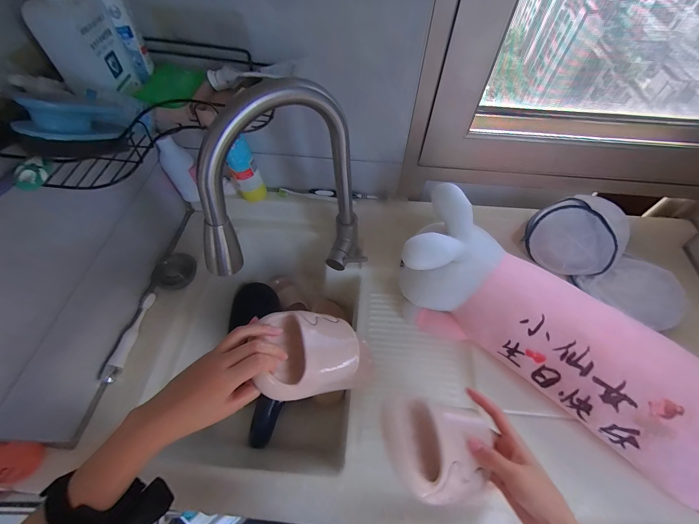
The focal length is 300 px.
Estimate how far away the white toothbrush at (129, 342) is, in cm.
56.7
